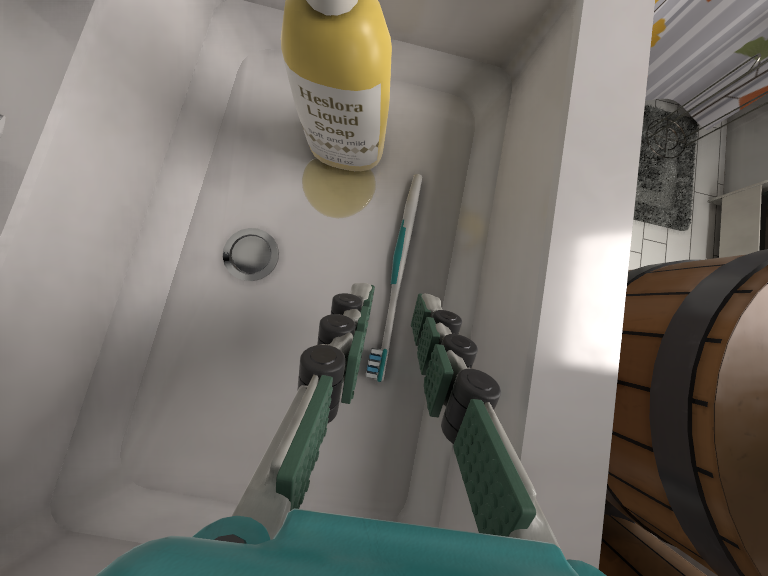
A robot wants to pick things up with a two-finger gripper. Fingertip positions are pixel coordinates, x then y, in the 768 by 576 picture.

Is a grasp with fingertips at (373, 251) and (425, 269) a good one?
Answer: Yes

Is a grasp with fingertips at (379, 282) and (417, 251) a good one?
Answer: No

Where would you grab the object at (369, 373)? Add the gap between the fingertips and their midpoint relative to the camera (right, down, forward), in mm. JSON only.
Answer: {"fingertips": [[376, 254], [420, 277]], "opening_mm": 45, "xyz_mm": [13, -20, 248]}

